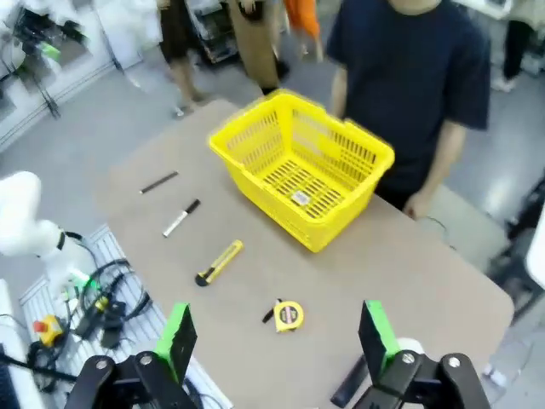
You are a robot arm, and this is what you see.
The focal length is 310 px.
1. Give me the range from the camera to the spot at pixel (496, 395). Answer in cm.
Roughly 108.0 cm.
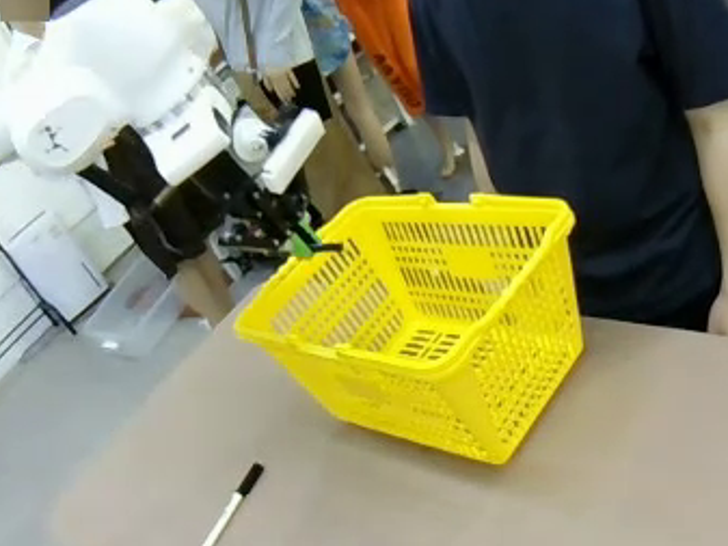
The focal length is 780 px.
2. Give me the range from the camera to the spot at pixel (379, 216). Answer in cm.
Roughly 100.8 cm.
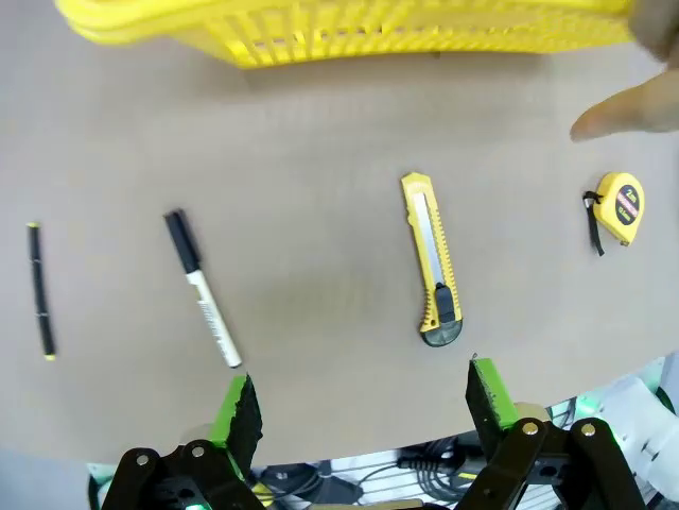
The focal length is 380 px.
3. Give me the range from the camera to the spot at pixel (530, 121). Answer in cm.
Roughly 29.0 cm.
